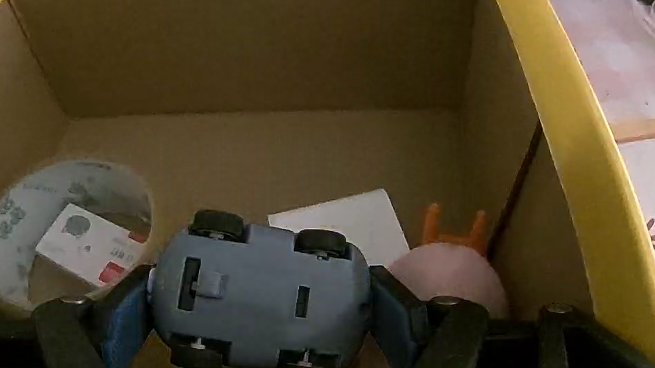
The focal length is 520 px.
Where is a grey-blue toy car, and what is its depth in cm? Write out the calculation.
Location: (260, 296)
Opposite edges: (148, 281), (370, 315)
Apparent span = √((370 − 148)² + (315 − 281)²) = 225 px
Physical span ≈ 5.5 cm
Depth = focal length × physical span ÷ apparent span = 520 × 5.5 ÷ 225 = 12.7 cm
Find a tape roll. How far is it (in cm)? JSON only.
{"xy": [56, 207], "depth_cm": 23.4}
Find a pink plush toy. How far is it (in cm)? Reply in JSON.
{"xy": [449, 272], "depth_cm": 14.7}
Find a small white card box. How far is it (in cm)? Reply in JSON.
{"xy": [91, 241], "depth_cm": 22.1}
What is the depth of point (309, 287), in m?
0.122
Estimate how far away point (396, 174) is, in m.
0.243
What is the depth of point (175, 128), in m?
0.283
